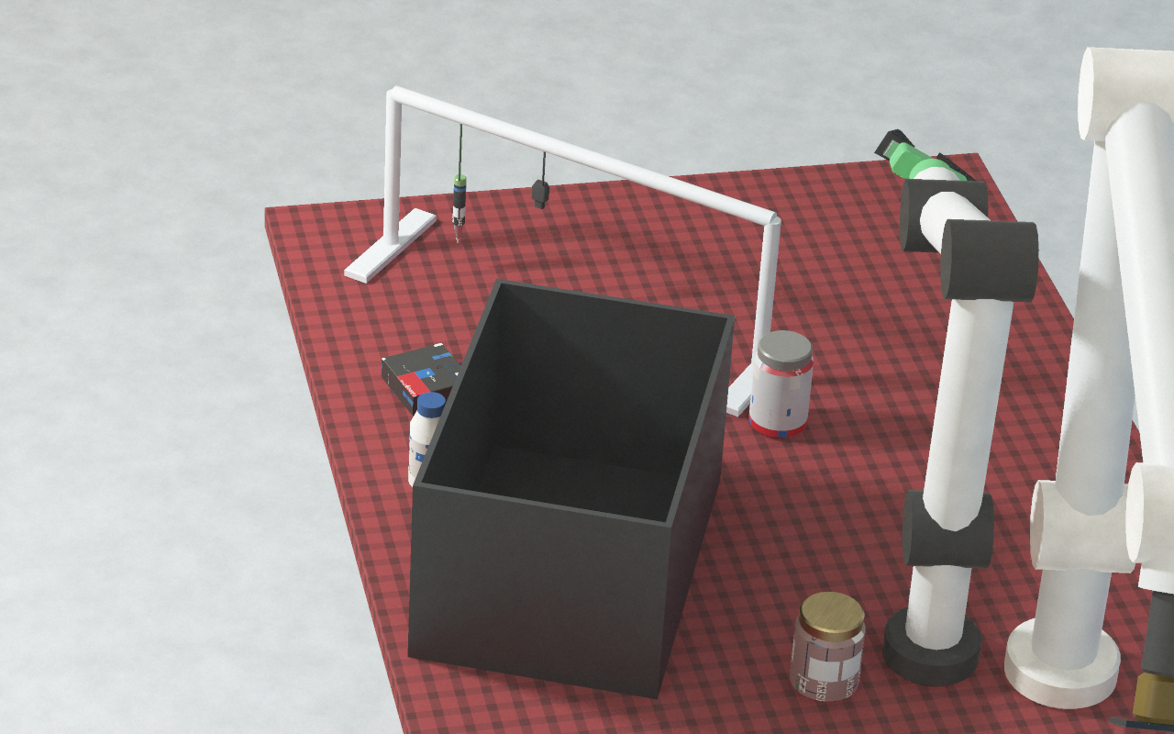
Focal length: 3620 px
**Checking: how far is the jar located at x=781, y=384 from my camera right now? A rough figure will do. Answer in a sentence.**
Seen from the camera, the jar located at x=781, y=384 lies at a depth of 4.0 m.

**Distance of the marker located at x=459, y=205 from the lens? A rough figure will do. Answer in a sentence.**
From the lens, the marker located at x=459, y=205 is about 4.2 m away.

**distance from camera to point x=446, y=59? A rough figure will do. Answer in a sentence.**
The range from the camera to point x=446, y=59 is 6.4 m.

